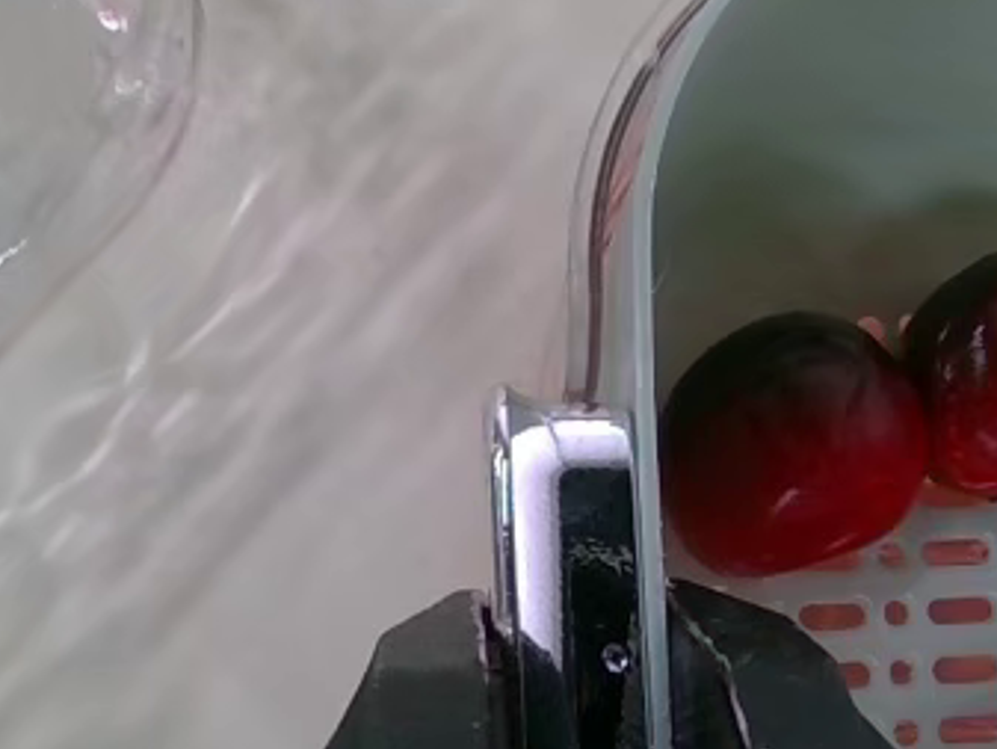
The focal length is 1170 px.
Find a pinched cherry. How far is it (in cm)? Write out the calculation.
Pixel: (794, 439)
Edges: (744, 329), (829, 554)
Size in the image = √((829 - 744)² + (554 - 329)²) = 241 px
Real size ≈ 2.7 cm
Depth = focal length · real size / size in the image = 1170 · 2.7 / 241 = 13.1 cm
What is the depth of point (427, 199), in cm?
18.0
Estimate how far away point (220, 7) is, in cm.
17.8
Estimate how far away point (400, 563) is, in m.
0.18
